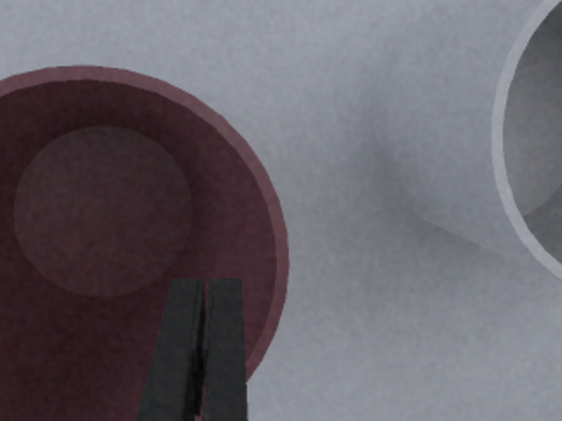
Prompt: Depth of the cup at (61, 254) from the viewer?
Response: Its depth is about 219 millimetres.

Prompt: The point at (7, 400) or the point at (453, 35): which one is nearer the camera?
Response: It's the point at (7, 400).

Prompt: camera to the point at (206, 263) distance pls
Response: Depth: 204 millimetres.

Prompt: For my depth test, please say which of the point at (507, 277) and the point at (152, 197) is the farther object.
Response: Farther: the point at (507, 277)

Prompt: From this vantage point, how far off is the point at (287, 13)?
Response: The depth is 225 millimetres.

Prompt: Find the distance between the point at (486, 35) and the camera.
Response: Depth: 168 millimetres.

